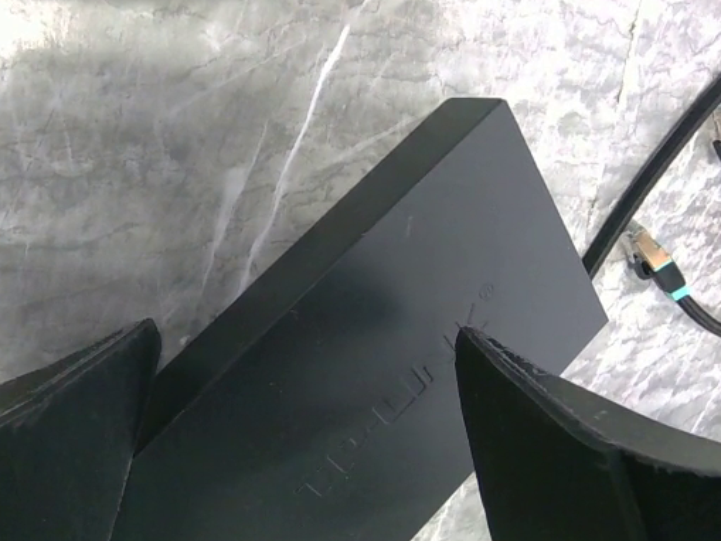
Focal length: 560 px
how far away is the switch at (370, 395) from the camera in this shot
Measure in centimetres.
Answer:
16.2 cm
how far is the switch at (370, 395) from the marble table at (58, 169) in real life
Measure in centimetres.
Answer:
10.3 cm
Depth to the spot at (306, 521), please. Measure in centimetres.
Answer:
16.3 cm
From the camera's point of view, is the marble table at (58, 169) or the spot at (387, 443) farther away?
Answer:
the spot at (387, 443)
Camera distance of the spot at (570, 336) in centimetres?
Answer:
19.9 cm
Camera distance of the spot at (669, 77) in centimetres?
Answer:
22.7 cm
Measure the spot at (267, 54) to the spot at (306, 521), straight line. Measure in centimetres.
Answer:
13.4 cm
